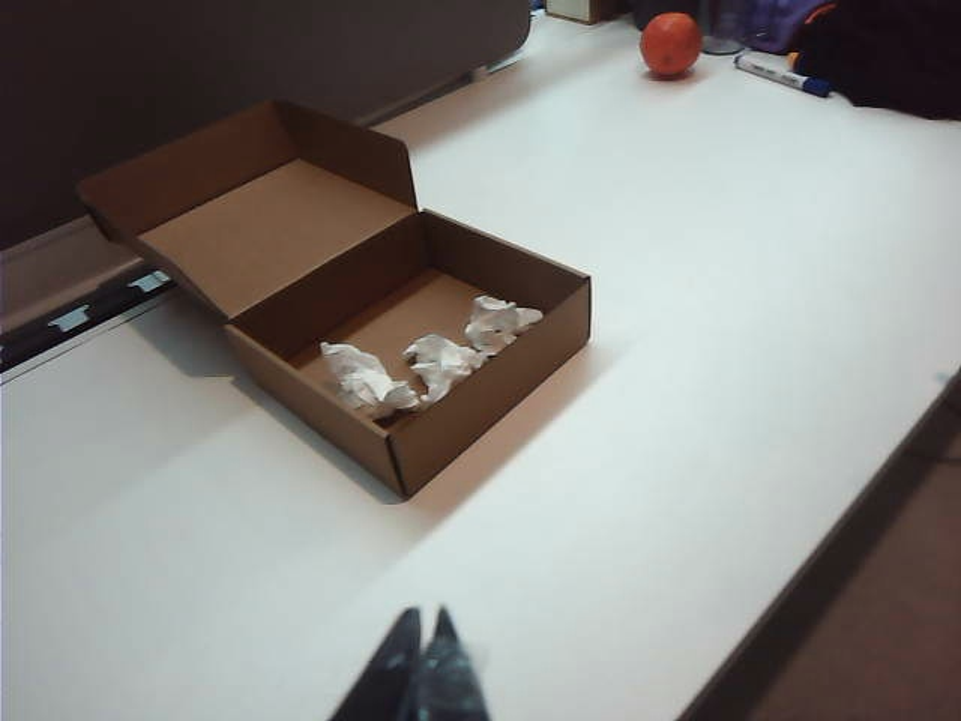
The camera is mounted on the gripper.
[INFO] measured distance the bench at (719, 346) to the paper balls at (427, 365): 226 millimeters.
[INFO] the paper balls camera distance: 512 millimeters.
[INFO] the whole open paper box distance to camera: 464 millimeters.
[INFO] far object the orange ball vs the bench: The orange ball.
